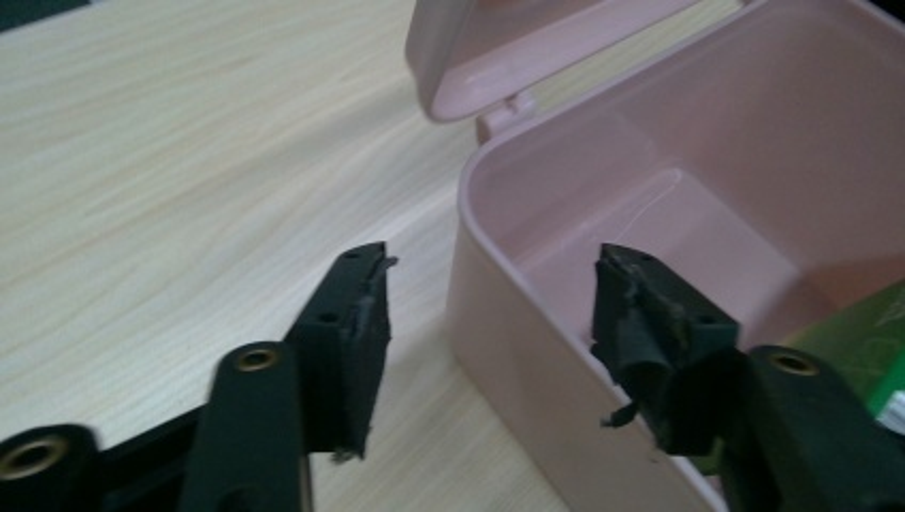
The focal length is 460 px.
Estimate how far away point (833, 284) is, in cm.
27.1
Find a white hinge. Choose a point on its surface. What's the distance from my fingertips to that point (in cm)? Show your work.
Where the fingertips would meet: pixel (491, 286), depth ~ 11.4 cm
White hinge: pixel (513, 112), depth ~ 15.9 cm
Ahead = object depth - fingertip depth = 15.9 - 11.4 = 4.5 cm
Right of the fingertips ~ 1.1 cm
Down from the fingertips ~ -5.7 cm
Total distance = sqrt(ahead**2 + right**2 + down**2) = sqrt(4.5**2 + 1.1**2 + (-5.7)**2) = 7.3 cm
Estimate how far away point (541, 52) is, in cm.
16.0
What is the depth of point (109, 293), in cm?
24.2
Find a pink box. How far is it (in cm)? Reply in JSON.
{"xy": [720, 165], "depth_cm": 28.9}
